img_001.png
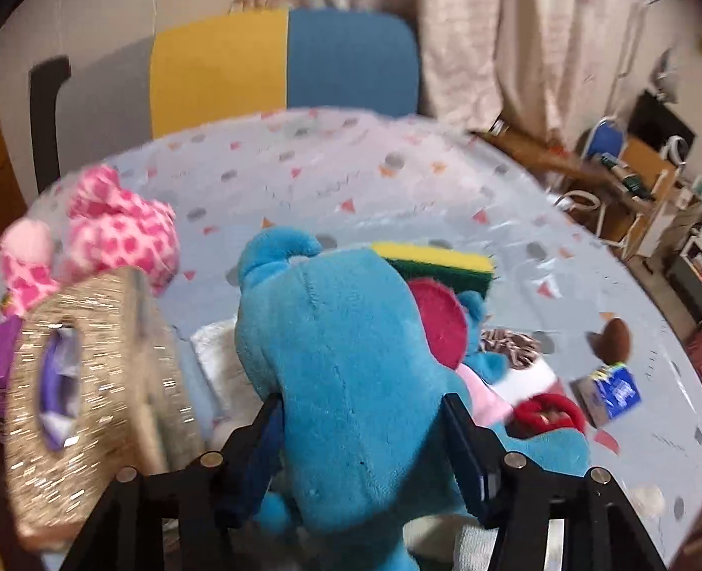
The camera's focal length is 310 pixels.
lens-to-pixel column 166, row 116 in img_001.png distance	627 millimetres
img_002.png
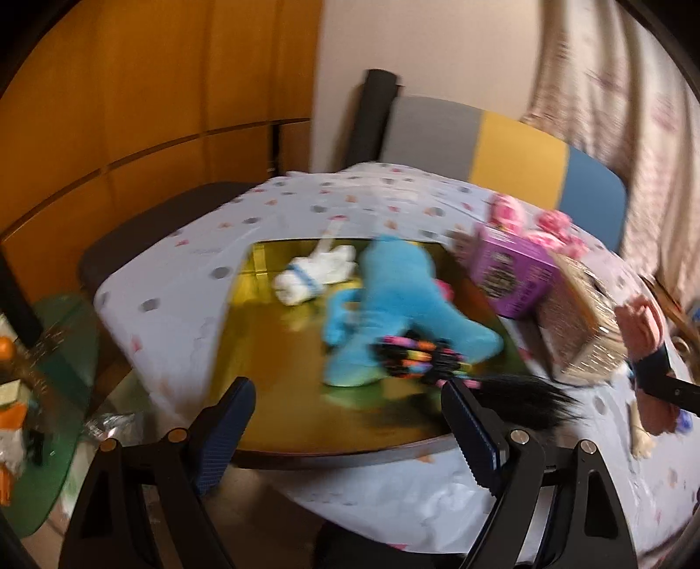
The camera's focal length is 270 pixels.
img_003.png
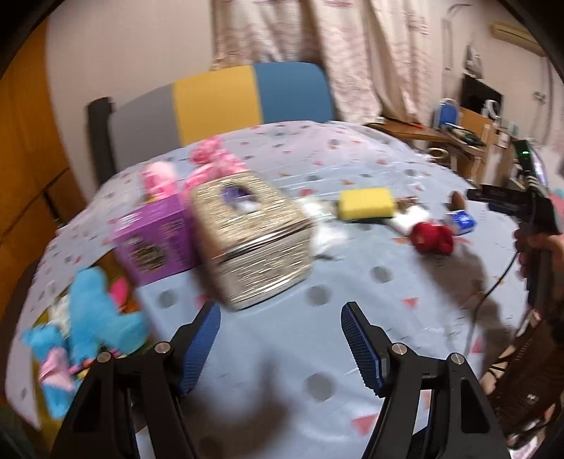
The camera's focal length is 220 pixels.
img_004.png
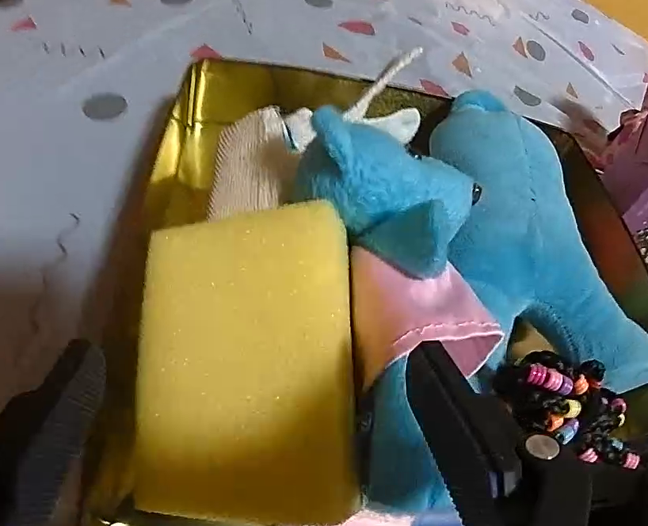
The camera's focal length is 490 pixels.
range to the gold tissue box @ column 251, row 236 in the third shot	212 millimetres
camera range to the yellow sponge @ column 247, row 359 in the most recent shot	147 millimetres
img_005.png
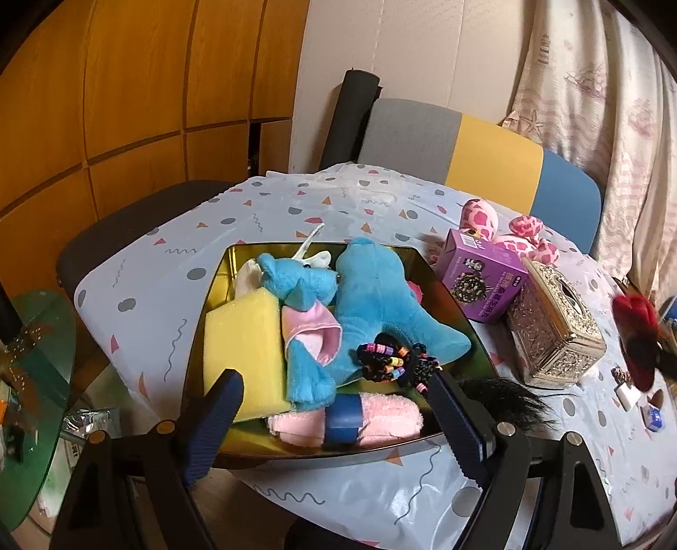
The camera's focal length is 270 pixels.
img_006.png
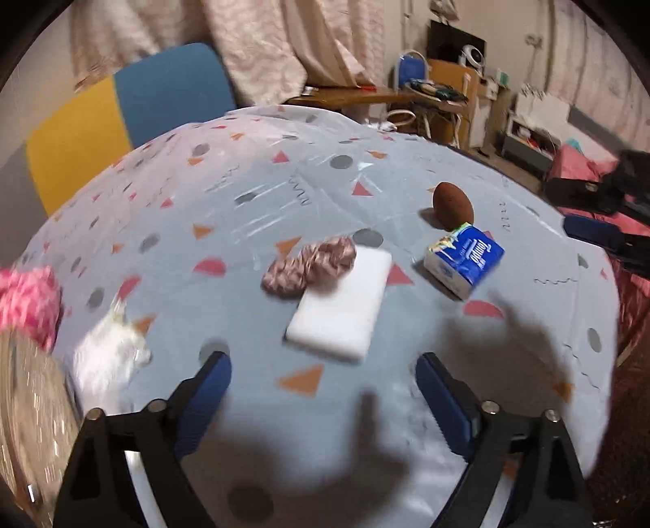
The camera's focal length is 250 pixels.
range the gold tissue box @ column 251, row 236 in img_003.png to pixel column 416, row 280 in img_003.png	248 millimetres
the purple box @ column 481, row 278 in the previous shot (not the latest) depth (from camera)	319 millimetres
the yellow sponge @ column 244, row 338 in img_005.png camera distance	197 millimetres
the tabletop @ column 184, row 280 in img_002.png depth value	353 millimetres
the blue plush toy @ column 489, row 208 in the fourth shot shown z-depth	225 millimetres
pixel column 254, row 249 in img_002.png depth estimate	347 millimetres
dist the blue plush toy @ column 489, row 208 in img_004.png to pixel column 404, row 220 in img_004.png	87 millimetres
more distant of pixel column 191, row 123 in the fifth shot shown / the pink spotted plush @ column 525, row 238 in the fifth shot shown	pixel column 191, row 123 in the fifth shot shown
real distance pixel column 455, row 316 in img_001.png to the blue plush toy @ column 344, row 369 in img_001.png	87 millimetres
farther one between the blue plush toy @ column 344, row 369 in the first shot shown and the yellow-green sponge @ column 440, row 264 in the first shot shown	the yellow-green sponge
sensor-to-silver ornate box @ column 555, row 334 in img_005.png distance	233 millimetres
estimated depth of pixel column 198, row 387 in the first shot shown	211 millimetres
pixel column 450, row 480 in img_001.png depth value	97 millimetres
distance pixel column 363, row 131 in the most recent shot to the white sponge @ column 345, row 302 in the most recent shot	482 millimetres
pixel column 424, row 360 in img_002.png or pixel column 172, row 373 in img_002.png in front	pixel column 424, row 360 in img_002.png
